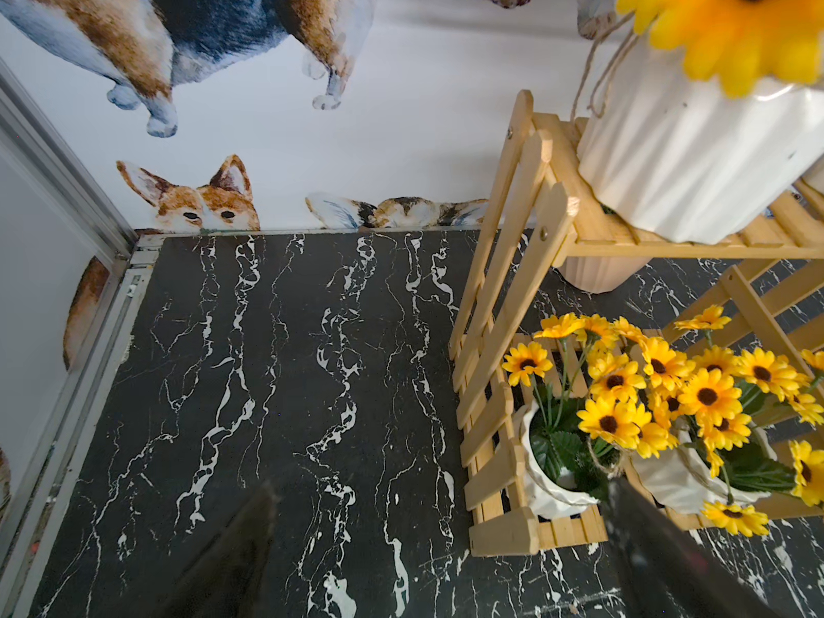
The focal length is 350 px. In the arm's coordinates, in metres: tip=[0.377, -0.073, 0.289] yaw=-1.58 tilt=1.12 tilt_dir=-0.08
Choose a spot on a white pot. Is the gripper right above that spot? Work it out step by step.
White pot: at (690, 157)
Going straight down, the gripper lands at: (401, 555)
Gap right in the picture ~ 0.093 m
Gap up in the picture ~ 0.106 m
Picture right, in the arm's axes = (cos(yaw), sin(yaw)) = (cos(-1.58), sin(-1.58)) = (-0.009, -1.000)
Picture up, in the arm's axes = (-sin(yaw), cos(yaw)) = (1.000, -0.009)
Move = gap right * picture right + gap up * picture up = 0.093 * (-0.009, -1.000) + 0.106 * (1.000, -0.009) = (0.105, -0.094) m
Target = tip + move = (0.377, -0.073) + (0.105, -0.094) = (0.482, -0.167) m
Distance to move = sqrt(0.105**2 + (-0.094)**2) = 0.141 m
Lined up (within 0.02 m)? 0.141 >= 0.02, so no
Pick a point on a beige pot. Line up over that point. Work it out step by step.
Beige pot: at (597, 275)
Going straight down, the gripper lands at: (401, 555)
Gap right in the picture ~ 0.242 m
Gap up in the picture ~ 0.289 m
Picture right, in the arm's axes = (cos(yaw), sin(yaw)) = (cos(-1.58), sin(-1.58)) = (-0.009, -1.000)
Picture up, in the arm's axes = (-sin(yaw), cos(yaw)) = (1.000, -0.009)
Move = gap right * picture right + gap up * picture up = 0.242 * (-0.009, -1.000) + 0.289 * (1.000, -0.009) = (0.287, -0.245) m
Target = tip + move = (0.377, -0.073) + (0.287, -0.245) = (0.664, -0.318) m
Distance to move = sqrt(0.287**2 + (-0.245)**2) = 0.377 m
Already lined up (within 0.02 m)? 0.377 >= 0.02, so no
